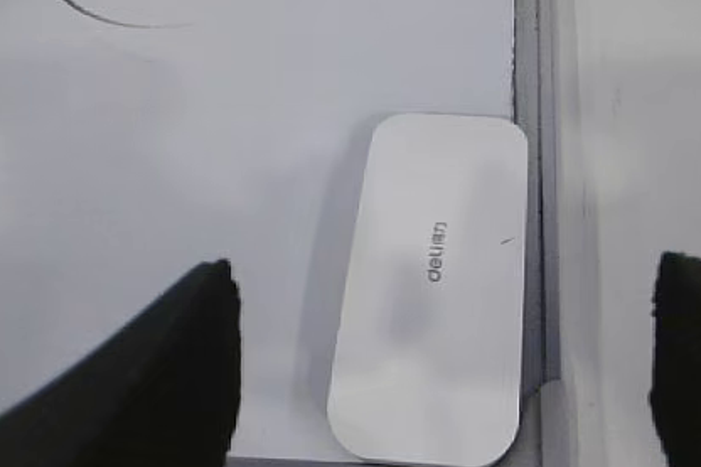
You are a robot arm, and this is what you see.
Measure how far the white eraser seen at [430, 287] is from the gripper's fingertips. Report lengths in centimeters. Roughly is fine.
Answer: 16
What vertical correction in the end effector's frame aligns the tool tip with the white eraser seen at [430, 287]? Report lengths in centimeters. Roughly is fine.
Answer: 9 down
